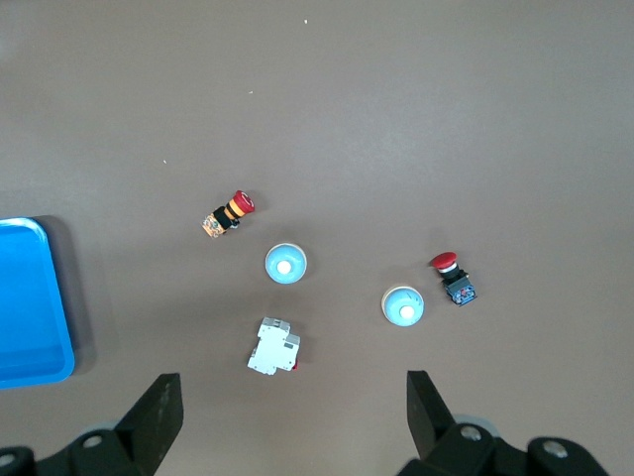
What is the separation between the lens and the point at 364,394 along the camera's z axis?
0.63m

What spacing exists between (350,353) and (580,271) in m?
0.39

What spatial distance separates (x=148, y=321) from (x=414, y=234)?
1.470 ft

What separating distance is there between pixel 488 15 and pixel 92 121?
0.60m

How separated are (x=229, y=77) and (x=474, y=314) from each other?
1.722 ft

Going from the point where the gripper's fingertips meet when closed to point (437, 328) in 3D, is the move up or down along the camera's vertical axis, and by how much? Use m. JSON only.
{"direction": "down", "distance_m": 0.084}

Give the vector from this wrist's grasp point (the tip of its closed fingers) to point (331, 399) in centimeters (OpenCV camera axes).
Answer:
(3.1, 20.5, 47.1)

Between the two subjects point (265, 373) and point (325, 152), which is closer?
point (325, 152)

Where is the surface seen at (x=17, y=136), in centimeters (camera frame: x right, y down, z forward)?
(-45.8, -15.7, 57.6)

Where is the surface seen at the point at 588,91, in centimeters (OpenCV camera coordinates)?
(39.7, -21.8, 55.9)

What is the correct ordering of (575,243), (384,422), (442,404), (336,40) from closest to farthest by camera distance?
(442,404) → (336,40) → (575,243) → (384,422)

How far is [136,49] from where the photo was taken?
0.56m

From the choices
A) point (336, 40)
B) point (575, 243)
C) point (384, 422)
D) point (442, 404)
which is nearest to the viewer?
point (442, 404)

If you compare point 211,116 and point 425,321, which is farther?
point 425,321

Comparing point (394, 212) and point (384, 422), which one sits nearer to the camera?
point (394, 212)

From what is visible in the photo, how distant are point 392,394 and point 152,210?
487 mm

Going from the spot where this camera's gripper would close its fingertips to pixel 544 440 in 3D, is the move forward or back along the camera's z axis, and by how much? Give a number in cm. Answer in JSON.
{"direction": "back", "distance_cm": 6.5}

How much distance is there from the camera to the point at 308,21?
55.0 cm

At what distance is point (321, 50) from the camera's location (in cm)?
55.5

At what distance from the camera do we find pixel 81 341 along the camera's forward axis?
2.046ft

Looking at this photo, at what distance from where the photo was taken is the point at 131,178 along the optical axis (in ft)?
1.92

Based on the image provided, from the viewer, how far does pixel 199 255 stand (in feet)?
1.97

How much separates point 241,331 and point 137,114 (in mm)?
370

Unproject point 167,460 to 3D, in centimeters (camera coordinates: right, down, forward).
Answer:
(-26.1, 38.0, 65.4)

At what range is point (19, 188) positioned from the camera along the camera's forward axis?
0.59 meters

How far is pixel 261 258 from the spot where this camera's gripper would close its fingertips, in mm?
447

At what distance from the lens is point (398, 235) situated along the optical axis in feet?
1.95
